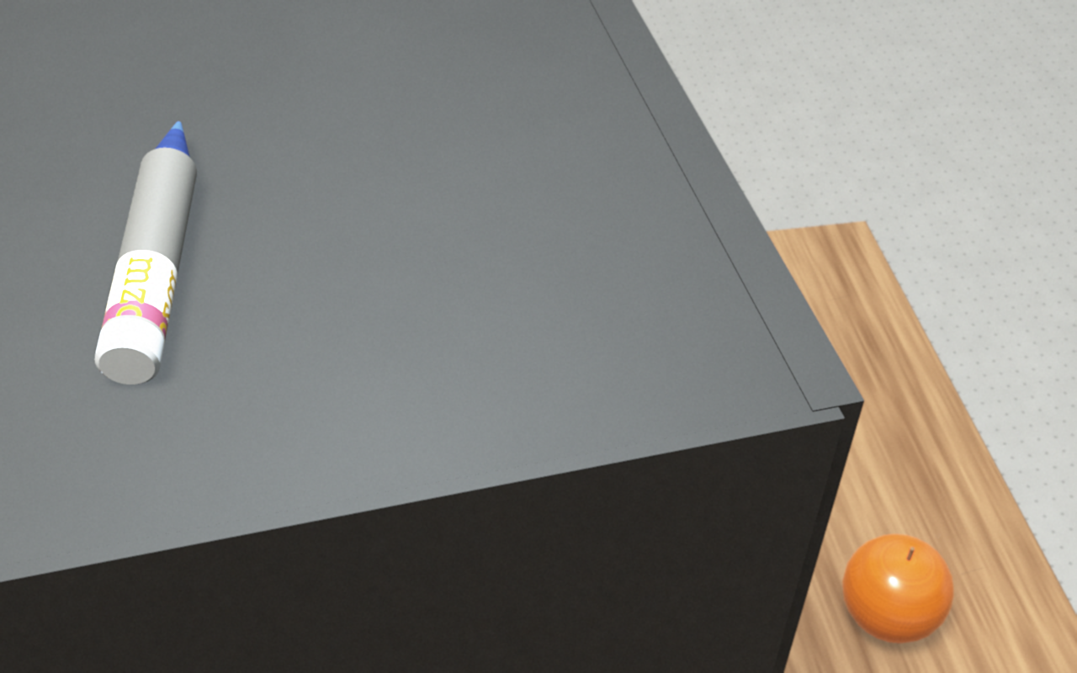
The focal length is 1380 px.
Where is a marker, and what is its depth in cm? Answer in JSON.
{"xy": [148, 264], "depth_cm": 32.3}
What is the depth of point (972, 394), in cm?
223.1
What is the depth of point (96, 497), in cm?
29.2
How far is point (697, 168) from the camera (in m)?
0.376
